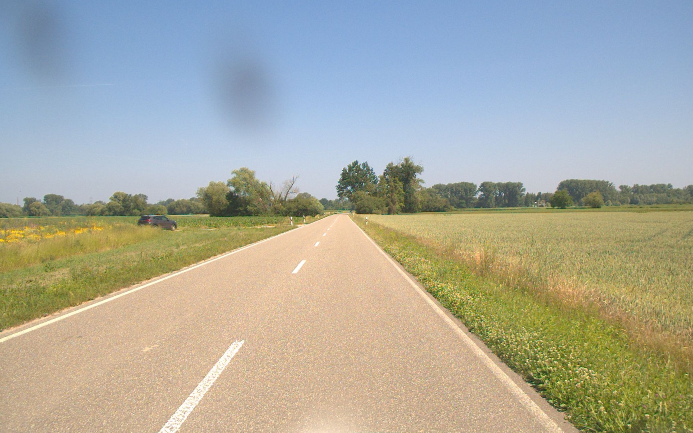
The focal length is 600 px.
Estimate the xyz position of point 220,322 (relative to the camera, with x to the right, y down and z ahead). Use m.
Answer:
(-1.75, 1.40, 8.34)

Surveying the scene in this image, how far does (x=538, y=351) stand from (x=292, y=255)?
51.2 ft

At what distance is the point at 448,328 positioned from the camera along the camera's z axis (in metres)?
8.05

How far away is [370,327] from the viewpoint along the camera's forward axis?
26.7 feet

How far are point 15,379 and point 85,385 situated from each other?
2.45 feet

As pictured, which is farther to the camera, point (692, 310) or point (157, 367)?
point (692, 310)

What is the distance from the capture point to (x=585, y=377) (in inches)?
202

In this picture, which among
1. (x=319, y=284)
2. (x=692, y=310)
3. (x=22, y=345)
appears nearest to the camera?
(x=22, y=345)

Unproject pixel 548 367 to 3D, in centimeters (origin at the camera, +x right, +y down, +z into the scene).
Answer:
(188, 134, 555)

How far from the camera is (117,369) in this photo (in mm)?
5908

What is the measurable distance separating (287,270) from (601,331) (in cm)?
1023

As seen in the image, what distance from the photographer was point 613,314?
8.47m

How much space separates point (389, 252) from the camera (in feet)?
74.9

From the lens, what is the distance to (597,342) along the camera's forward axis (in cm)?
629

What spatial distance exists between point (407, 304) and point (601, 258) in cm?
1194

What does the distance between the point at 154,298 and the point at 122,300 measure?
0.56 metres

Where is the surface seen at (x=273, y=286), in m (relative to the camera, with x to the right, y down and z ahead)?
(-1.52, 1.38, 12.41)

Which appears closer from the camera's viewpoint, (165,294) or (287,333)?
(287,333)

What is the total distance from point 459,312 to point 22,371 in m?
5.92

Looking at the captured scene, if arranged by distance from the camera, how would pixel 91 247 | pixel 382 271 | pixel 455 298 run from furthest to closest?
1. pixel 91 247
2. pixel 382 271
3. pixel 455 298

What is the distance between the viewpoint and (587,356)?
5522mm

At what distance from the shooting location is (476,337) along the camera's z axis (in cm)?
747

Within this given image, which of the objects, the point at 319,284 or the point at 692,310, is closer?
the point at 692,310
